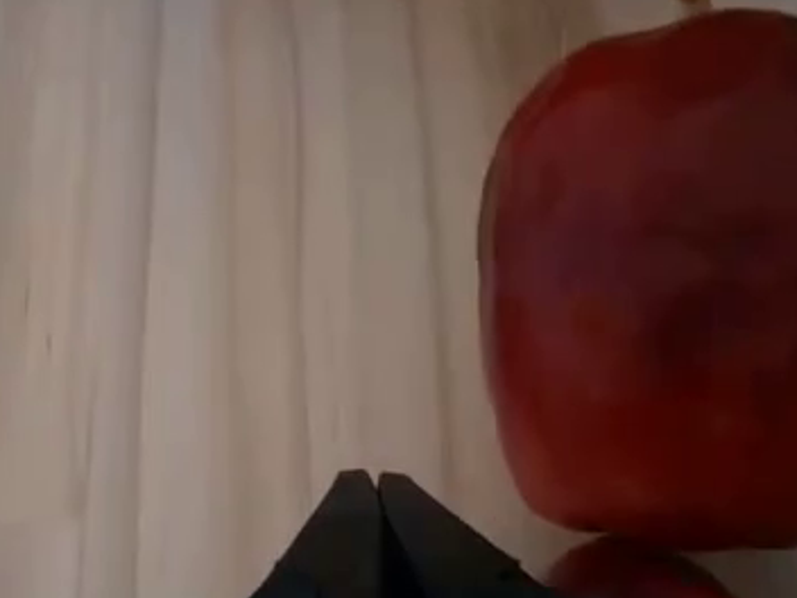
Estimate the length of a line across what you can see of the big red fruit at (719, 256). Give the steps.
Actual span: about 8.0 cm
Edge pixels: (658, 544), (772, 13)
Span in pixels = sqrt((772 - 658)^2 + (544 - 13)^2) = 543 px
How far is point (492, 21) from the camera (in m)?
0.200
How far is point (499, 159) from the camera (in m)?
0.126
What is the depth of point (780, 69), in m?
0.099
